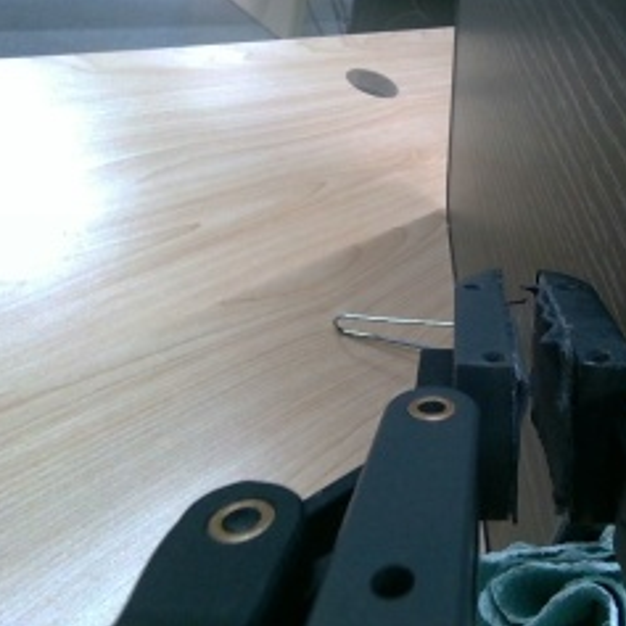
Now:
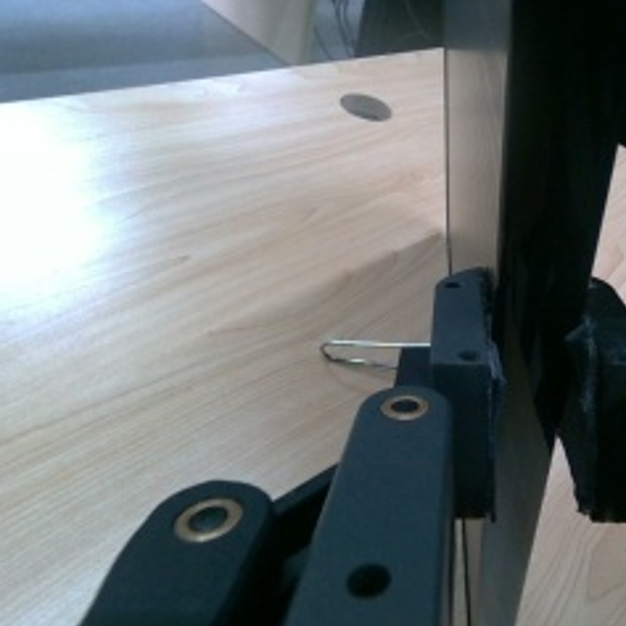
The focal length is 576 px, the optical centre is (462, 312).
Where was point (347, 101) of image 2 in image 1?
[353, 76]
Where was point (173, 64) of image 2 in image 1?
[159, 31]
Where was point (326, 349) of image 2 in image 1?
[338, 323]
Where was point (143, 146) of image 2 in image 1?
[150, 111]
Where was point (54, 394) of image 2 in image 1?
[67, 357]
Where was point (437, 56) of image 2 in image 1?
[442, 36]
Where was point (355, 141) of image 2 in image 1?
[362, 116]
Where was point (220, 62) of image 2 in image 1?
[208, 31]
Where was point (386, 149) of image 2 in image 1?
[393, 126]
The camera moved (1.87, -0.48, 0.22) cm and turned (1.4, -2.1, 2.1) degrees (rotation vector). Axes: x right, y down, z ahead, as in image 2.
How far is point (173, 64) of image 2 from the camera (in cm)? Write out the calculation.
Match in image 1: (159, 31)
Lens distortion: small
With the camera's turn undone = (159, 31) rotated by (-1.4, 2.1, -2.1) degrees = (179, 64)
Parallax in x = 179 − 173 = 6 px, too small to triangulate
Depth ≈ 170.9 cm
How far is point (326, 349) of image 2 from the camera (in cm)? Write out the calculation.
Match in image 1: (338, 323)
Lens distortion: small
With the camera's turn undone = (338, 323) rotated by (-1.4, 2.1, -2.1) degrees = (361, 341)
Parallax in x = 361 − 326 = 35 px
Pixels from centre = 361 − 462 = -101 px
Depth = (focal length × move right − pixels from centre × move ahead) ÷ parallax = (576 × 1.87 − (-101) × 0.22) ÷ 35 = (1077.12 − (-22.22)) ÷ 35 = 1099.34 ÷ 35 = 31.4 cm
